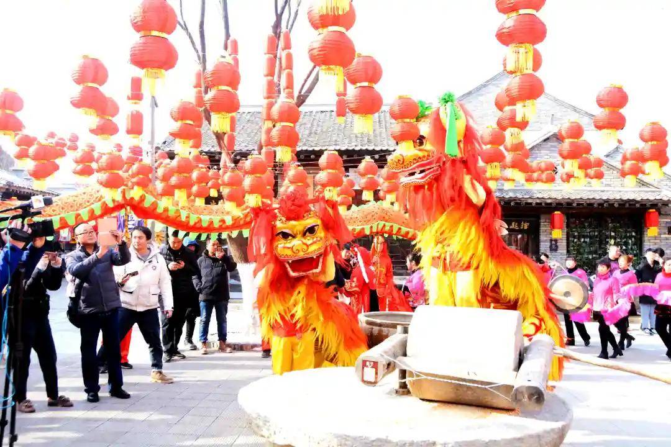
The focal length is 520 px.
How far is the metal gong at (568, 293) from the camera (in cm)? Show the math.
Opposite edges: (549, 293), (588, 293)
Real size ≈ 24.0 cm
Size in pixels = 588 - 549 = 39 px
Depth = focal length × real size / size in pixels = 520 × 24.0 / 39 = 320.0 cm
